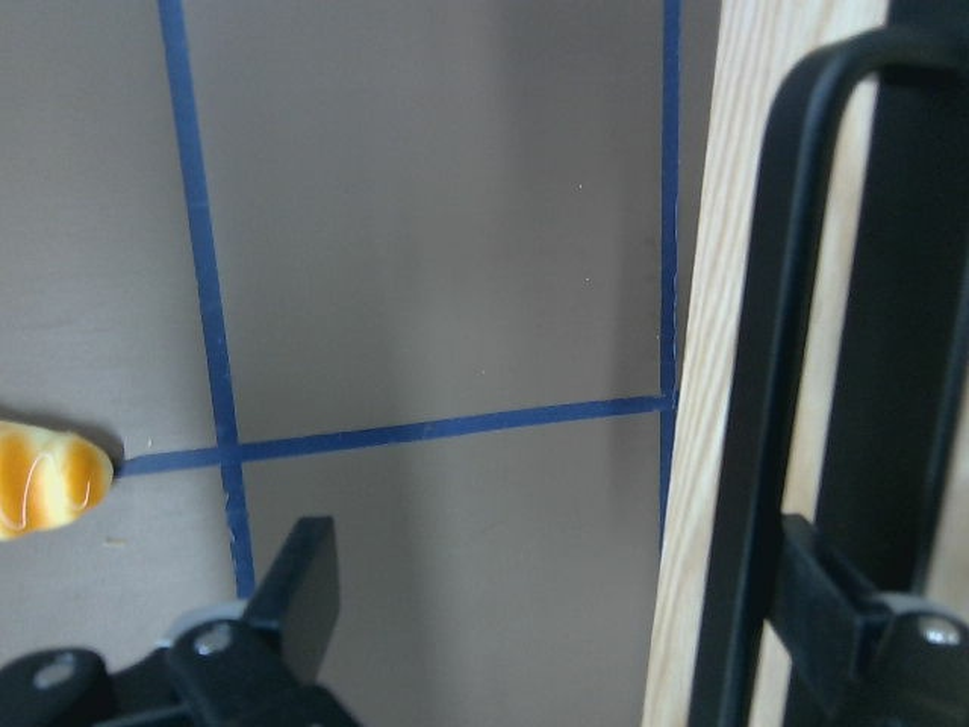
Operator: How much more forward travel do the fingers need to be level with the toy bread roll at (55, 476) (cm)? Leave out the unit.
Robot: 14.4
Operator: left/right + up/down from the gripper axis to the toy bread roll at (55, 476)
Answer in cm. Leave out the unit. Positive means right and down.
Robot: (-21.1, 4.4)
